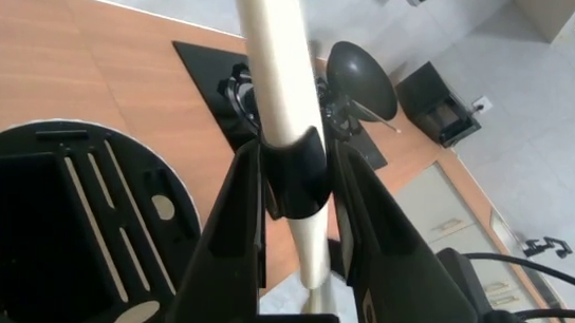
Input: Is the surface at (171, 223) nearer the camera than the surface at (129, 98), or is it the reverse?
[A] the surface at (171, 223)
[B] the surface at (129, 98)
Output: A
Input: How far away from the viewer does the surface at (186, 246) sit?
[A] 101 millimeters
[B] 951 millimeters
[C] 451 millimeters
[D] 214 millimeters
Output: D
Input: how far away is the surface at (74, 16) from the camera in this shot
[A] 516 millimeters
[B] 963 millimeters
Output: A
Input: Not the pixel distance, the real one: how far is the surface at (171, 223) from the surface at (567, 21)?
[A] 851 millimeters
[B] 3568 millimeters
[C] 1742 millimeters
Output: C
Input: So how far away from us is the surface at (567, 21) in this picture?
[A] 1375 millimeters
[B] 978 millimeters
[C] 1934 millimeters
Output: A
